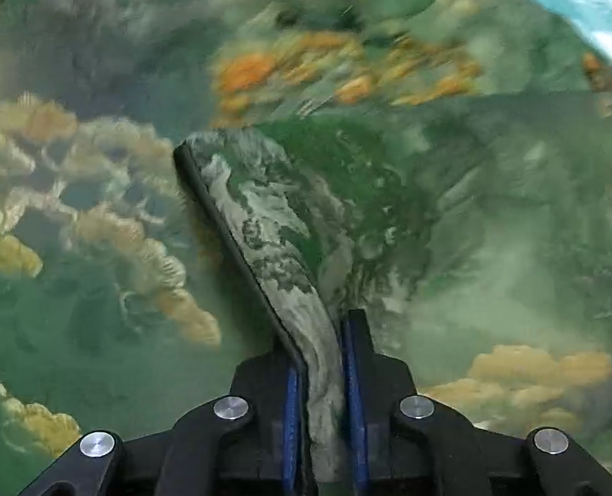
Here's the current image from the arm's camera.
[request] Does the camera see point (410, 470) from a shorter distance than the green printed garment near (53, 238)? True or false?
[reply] true
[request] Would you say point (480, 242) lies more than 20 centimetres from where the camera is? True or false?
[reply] false
